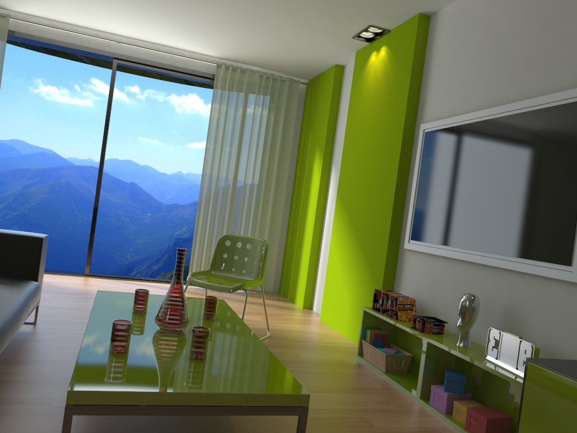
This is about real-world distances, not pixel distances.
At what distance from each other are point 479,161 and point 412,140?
0.87 m

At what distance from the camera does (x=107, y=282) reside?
5.33 m

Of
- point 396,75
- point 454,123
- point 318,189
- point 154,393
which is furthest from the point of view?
point 318,189

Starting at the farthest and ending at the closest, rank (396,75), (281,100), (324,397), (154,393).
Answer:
(281,100) > (396,75) > (324,397) > (154,393)

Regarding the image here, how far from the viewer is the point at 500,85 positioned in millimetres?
3002

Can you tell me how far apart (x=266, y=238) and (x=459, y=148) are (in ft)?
10.2

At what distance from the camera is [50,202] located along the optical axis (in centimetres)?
1089

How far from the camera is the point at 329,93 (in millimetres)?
5387

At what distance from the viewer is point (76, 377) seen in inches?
65.2

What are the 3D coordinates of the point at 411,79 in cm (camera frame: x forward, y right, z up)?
(382, 94, 105)

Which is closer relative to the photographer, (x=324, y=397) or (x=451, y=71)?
(x=324, y=397)

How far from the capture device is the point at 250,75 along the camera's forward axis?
582cm

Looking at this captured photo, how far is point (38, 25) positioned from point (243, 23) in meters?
2.35

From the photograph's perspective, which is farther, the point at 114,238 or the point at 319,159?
the point at 114,238

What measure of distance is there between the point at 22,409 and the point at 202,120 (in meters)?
10.2

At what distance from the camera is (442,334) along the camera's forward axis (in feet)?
9.96

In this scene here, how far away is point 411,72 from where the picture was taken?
3.81m

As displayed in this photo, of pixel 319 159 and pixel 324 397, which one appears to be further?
pixel 319 159

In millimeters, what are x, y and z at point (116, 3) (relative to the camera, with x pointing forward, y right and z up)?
(4442, -1530, 1896)

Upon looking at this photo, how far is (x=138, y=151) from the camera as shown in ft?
37.8

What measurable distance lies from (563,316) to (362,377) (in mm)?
1308

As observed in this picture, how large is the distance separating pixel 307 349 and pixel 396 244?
3.42ft

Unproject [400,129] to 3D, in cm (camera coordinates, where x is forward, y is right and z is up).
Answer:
(385, 87, 67)
